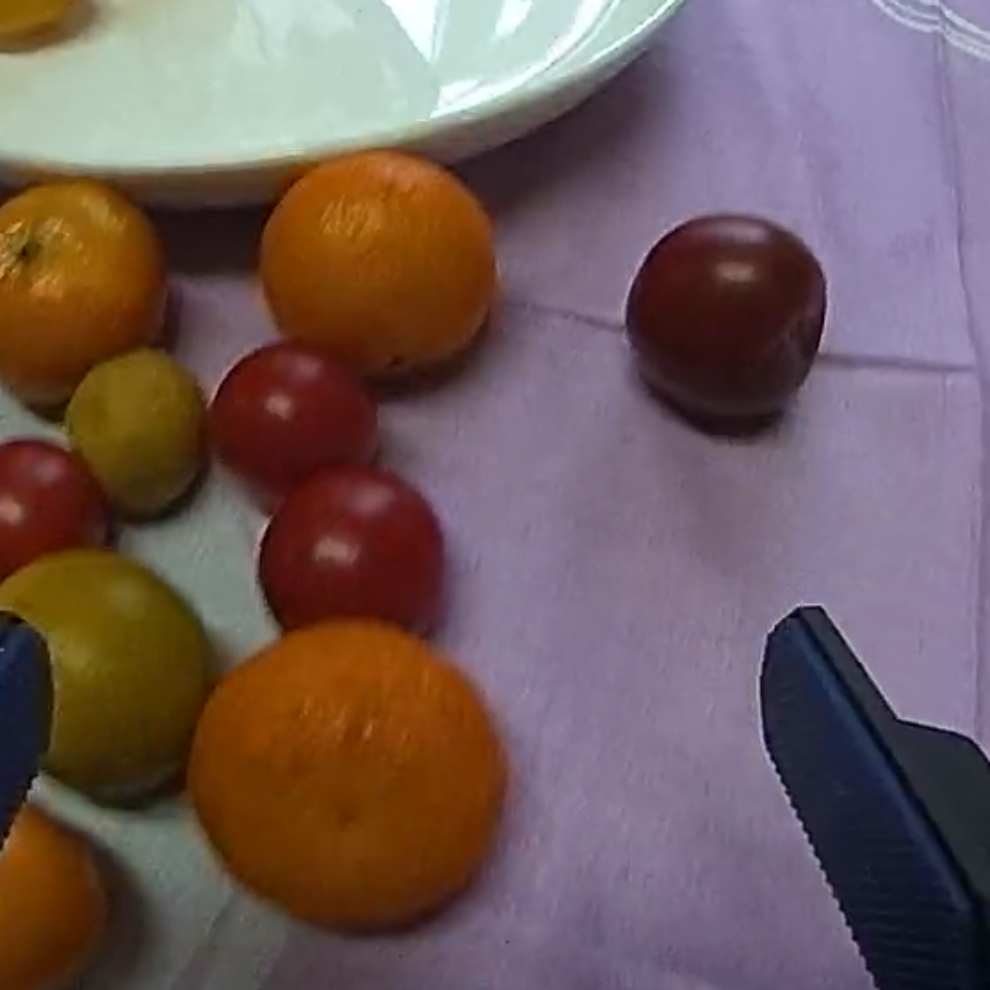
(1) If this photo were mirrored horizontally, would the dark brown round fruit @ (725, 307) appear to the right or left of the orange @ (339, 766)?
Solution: left
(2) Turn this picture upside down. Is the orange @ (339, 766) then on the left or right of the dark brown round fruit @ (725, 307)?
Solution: right
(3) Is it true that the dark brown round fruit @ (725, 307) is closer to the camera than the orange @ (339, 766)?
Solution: no
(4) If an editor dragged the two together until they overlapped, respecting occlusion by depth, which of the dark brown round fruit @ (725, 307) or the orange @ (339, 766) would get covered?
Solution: the dark brown round fruit
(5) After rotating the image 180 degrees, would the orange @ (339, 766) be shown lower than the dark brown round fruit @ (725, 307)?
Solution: no
